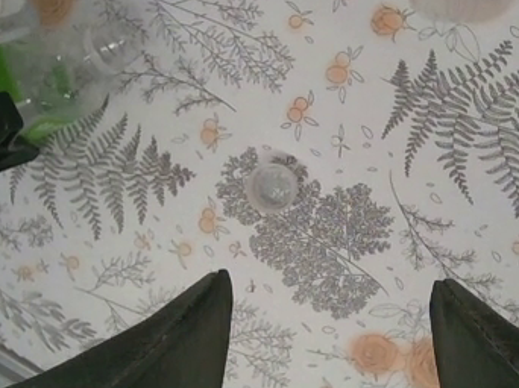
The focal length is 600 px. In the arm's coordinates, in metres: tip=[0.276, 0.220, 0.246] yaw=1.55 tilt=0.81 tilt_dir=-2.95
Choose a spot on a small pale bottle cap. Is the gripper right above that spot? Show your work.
Small pale bottle cap: pixel (275, 184)
Going straight down, the gripper lands at: (414, 211)
Offset right in the image ≈ -0.091 m
Offset up in the image ≈ 0.016 m
Image right, in the arm's axes = (cos(yaw), sin(yaw)) = (cos(1.55), sin(1.55)) = (0.021, 1.000)
Image up, in the arm's axes = (-sin(yaw), cos(yaw)) = (-1.000, 0.021)
Move = offset right × image right + offset up × image up = -0.091 × (0.021, 1.000) + 0.016 × (-1.000, 0.021) = (-0.018, -0.091) m
Target = tip + move = (0.276, 0.220) + (-0.018, -0.091) = (0.258, 0.129) m
Length of the move = √((-0.018)² + (-0.091)²) = 0.093 m
Lined up (within 0.02 m)? 0.093 ≥ 0.02, so no
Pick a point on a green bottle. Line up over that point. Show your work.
Green bottle: pixel (38, 85)
Going straight down, the gripper lands at: (414, 211)
Offset right in the image ≈ -0.233 m
Offset up in the image ≈ 0.078 m
Image right, in the arm's axes = (cos(yaw), sin(yaw)) = (cos(1.55), sin(1.55)) = (0.021, 1.000)
Image up, in the arm's axes = (-sin(yaw), cos(yaw)) = (-1.000, 0.021)
Move = offset right × image right + offset up × image up = -0.233 × (0.021, 1.000) + 0.078 × (-1.000, 0.021) = (-0.083, -0.231) m
Target = tip + move = (0.276, 0.220) + (-0.083, -0.231) = (0.193, -0.011) m
Length of the move = √((-0.083)² + (-0.231)²) = 0.245 m
Already lined up (within 0.02 m)? 0.245 ≥ 0.02, so no
